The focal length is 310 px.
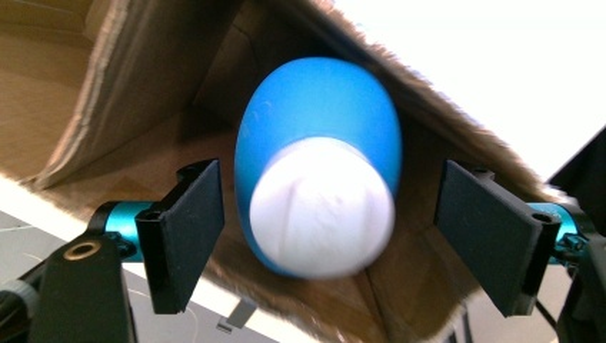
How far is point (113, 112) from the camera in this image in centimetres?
10.9

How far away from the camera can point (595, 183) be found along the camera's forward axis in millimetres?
336

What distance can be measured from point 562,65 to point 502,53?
5.0 centimetres

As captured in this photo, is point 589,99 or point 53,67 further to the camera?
point 589,99

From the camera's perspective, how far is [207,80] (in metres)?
0.239

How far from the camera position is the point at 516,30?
0.763 feet

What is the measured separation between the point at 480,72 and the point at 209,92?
8.44 inches

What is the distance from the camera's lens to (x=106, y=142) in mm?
118

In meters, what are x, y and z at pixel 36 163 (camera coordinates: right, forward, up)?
(-0.088, 0.102, 0.002)

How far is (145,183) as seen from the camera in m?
0.121

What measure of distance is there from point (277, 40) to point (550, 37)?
0.208m

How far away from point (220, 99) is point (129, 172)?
0.440ft

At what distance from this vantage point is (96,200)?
0.347 ft

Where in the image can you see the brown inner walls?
[143, 70]

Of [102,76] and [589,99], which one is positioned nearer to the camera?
[102,76]

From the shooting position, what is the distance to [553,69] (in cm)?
24.3

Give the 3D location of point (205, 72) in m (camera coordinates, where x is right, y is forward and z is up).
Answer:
(-0.071, 0.228, 0.073)

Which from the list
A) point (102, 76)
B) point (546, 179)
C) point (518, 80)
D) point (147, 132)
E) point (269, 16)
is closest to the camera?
point (102, 76)
